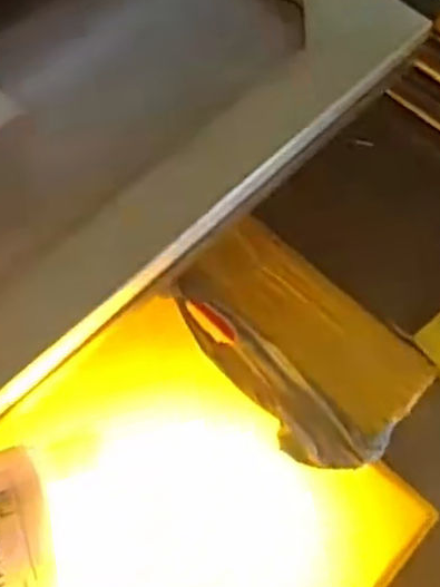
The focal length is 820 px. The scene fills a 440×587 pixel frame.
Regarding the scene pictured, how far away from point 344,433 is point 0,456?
1.170ft

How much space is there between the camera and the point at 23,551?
82.9 centimetres

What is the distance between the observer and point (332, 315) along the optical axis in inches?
38.05

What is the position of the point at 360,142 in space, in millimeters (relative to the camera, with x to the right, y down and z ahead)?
(176, -188, 996)

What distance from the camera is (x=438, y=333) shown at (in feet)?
3.14

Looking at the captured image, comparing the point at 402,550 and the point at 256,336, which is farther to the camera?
the point at 256,336

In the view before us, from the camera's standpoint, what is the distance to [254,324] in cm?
97.5

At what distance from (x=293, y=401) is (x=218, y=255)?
192 millimetres

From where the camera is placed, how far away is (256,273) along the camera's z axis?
3.249 feet

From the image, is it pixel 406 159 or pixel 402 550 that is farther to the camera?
pixel 406 159

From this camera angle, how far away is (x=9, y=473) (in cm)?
85.7

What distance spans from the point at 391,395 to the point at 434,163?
0.936 ft

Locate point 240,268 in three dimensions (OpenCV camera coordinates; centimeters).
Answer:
(2.5, -3.1, 99.3)

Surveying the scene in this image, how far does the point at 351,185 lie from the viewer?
101.6cm

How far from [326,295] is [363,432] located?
0.16 metres

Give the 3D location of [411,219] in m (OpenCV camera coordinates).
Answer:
(0.242, -0.091, 1.011)

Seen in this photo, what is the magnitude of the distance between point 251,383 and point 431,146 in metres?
0.36

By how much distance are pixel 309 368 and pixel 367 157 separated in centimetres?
26.9

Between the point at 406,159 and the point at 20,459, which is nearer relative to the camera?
the point at 20,459

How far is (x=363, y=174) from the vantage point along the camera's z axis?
1009 mm

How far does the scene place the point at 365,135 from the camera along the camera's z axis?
99.3 centimetres
